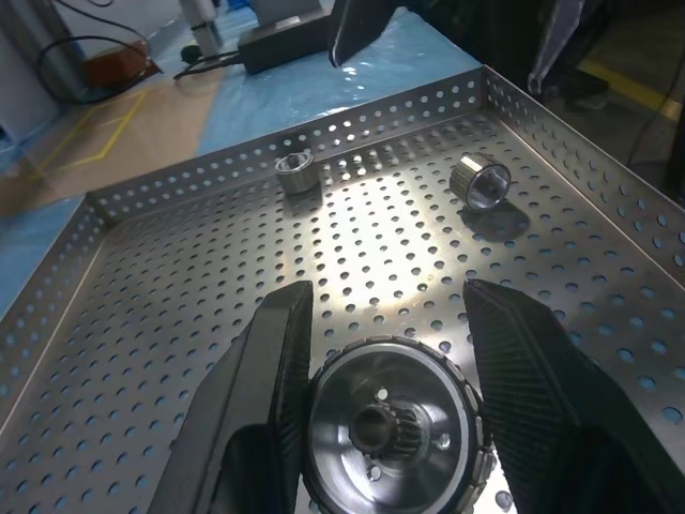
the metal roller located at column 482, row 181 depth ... 27.5 centimetres
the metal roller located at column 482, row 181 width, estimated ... 3.9 centimetres
